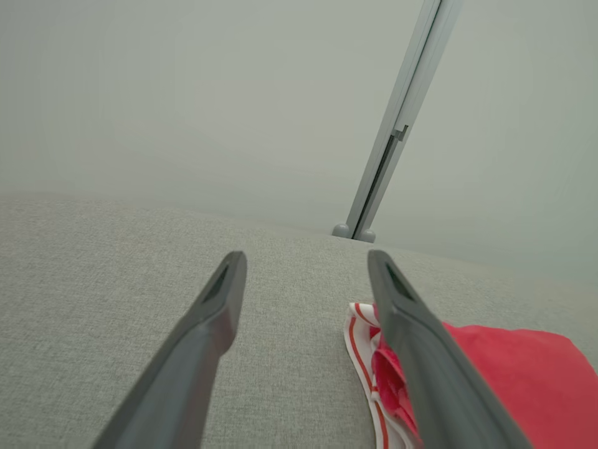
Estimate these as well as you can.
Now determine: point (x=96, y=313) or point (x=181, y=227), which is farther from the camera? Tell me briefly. Point (x=181, y=227) is the more distant one.
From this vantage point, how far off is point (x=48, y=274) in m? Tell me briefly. Point (x=48, y=274) sits about 0.246 m away.
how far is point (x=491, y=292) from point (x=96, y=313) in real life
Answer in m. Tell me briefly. It comes to 0.430 m.
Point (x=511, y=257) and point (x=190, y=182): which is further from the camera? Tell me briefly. My answer is point (x=511, y=257).
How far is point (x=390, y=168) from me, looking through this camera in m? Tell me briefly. 0.701 m.
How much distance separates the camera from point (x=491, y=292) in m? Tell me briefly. Close to 0.382 m.
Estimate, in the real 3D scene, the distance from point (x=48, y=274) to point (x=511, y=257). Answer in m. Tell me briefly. Just about 0.985 m.
